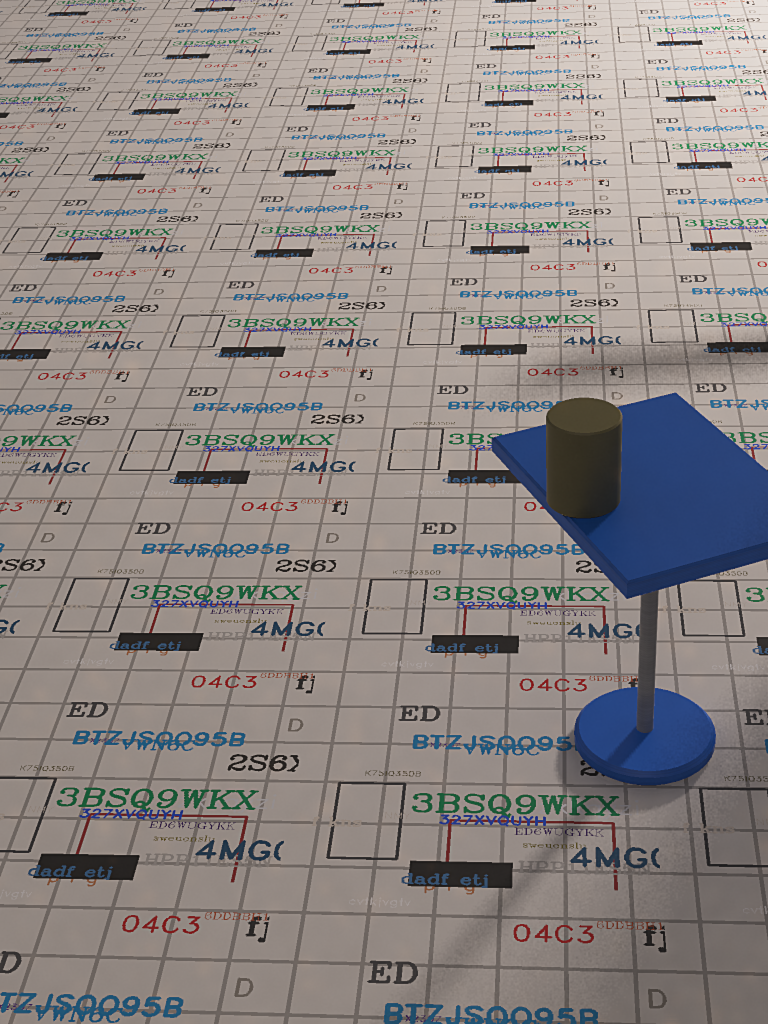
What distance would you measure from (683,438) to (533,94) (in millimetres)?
827

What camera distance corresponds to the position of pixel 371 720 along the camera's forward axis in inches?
29.79

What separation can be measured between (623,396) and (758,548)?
38.2 cm

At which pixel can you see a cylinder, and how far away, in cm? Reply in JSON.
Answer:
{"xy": [583, 457], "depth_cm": 62.7}

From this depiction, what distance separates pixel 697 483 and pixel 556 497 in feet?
0.193

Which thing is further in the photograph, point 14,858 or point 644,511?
point 14,858

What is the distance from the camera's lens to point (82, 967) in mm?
643

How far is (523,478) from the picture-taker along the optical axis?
0.676 meters

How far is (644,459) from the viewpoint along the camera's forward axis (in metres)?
0.676

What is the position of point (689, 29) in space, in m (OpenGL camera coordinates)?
(0.283, 0.446, -1.578)

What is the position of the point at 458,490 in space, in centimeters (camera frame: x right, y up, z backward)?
(4.0, 1.2, -91.6)

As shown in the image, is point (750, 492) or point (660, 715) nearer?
point (750, 492)

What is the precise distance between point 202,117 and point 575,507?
899 millimetres

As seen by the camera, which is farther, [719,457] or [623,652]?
[623,652]

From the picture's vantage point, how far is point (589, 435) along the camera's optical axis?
62.2cm

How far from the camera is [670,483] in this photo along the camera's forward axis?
0.660m

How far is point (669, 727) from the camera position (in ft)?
2.394

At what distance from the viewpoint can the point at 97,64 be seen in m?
1.584
